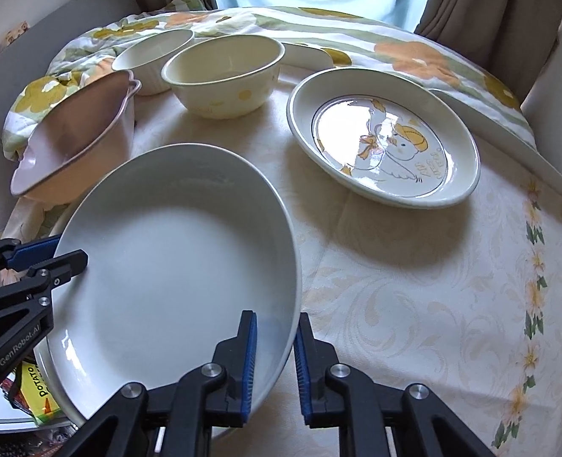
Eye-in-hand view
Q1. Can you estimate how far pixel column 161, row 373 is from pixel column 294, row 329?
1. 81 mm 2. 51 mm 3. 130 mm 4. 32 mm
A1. 1. 81 mm

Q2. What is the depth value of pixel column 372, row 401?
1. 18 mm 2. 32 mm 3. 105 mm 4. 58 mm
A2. 4. 58 mm

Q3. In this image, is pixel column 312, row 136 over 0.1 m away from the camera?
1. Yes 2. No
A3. 1. Yes

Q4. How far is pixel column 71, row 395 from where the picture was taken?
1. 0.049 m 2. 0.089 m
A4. 2. 0.089 m

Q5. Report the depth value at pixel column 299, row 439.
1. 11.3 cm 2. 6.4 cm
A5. 1. 11.3 cm

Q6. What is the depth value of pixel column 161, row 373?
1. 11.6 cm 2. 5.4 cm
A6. 1. 11.6 cm

